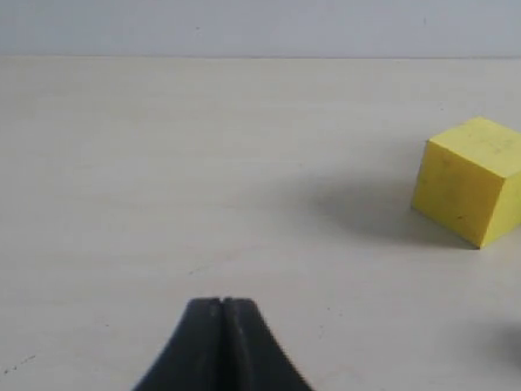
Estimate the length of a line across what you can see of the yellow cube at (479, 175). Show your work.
Real size: about 8.2 cm
Edge pixels: (455, 231), (502, 126)
Size in the image = sqrt((502 - 455)^2 + (231 - 126)^2) = 115 px
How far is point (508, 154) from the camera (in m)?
0.386
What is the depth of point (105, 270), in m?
0.379
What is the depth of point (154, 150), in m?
0.500
